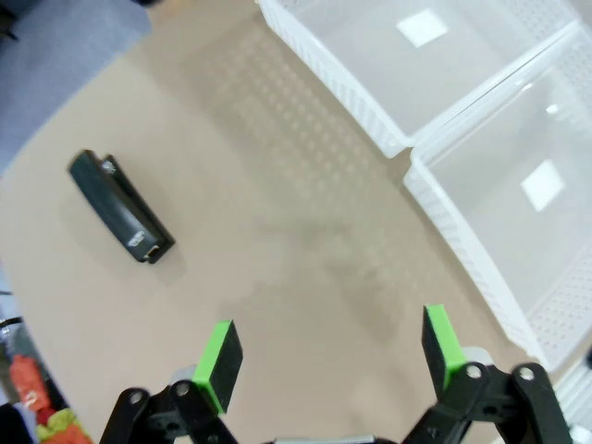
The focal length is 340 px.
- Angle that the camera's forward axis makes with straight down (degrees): 6
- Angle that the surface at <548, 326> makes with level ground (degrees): 83
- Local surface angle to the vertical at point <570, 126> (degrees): 89
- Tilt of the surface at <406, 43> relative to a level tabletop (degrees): 0
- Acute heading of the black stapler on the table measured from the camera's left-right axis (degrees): 48
